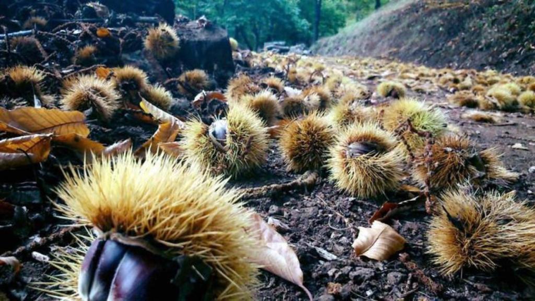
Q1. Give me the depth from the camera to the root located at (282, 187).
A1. ~25.6 cm

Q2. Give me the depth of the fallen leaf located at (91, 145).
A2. ~24.1 cm

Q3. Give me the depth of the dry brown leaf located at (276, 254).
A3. ~18.1 cm

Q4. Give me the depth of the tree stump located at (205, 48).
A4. ~62.7 cm

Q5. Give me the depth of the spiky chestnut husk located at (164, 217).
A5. ~12.3 cm

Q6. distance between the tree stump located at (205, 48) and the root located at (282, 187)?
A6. ~43.5 cm

